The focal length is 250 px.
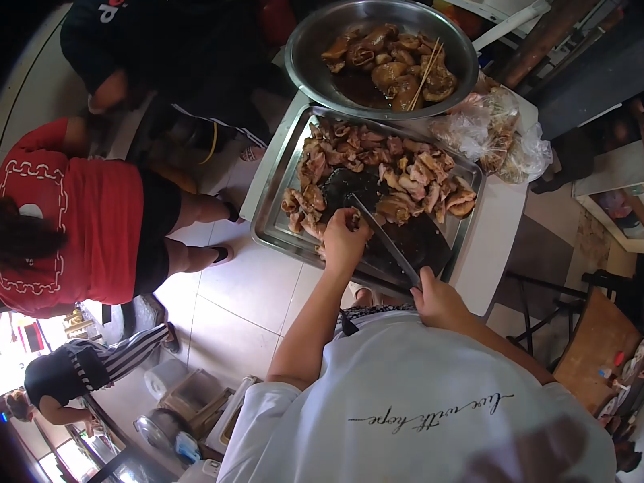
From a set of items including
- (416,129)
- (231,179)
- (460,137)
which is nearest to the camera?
(460,137)

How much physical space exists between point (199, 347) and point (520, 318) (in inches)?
82.27

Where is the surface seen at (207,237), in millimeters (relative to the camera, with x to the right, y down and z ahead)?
(-712, -28, 1407)

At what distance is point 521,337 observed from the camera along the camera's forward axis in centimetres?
101.8

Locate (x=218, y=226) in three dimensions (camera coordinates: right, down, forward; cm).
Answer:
(-62.8, -9.6, 139.9)

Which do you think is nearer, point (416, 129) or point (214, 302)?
point (416, 129)

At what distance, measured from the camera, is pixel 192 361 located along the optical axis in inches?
57.48

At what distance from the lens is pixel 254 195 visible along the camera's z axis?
0.530m

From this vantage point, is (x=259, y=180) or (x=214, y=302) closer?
(x=259, y=180)

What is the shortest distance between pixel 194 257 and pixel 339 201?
2.639 ft

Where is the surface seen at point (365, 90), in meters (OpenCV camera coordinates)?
(0.093, -0.352, 0.488)

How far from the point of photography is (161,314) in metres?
1.462

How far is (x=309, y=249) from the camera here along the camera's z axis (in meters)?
0.518

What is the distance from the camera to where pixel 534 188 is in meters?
1.033

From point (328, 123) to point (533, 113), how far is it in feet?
1.853

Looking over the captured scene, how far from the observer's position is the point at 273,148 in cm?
52.8

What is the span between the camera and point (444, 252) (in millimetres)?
455

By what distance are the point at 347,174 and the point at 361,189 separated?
0.137ft

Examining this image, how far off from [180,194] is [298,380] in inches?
28.55

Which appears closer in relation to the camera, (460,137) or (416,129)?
(460,137)

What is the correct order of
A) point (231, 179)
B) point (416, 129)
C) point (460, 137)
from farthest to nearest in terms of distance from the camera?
point (231, 179) > point (416, 129) > point (460, 137)

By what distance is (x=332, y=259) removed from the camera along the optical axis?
1.311 ft

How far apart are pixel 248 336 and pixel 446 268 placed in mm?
1203
